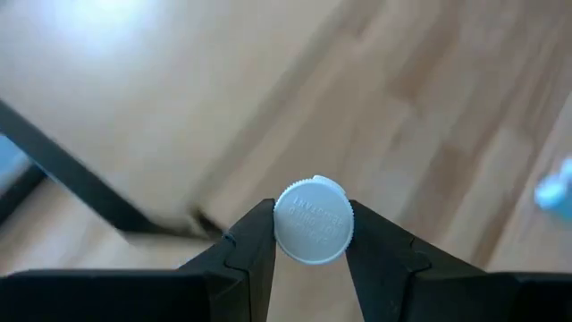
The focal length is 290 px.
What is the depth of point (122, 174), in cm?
30.5
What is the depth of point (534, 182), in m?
0.285
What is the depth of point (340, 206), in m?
0.091
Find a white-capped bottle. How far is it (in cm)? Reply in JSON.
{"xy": [312, 222], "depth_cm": 9.2}
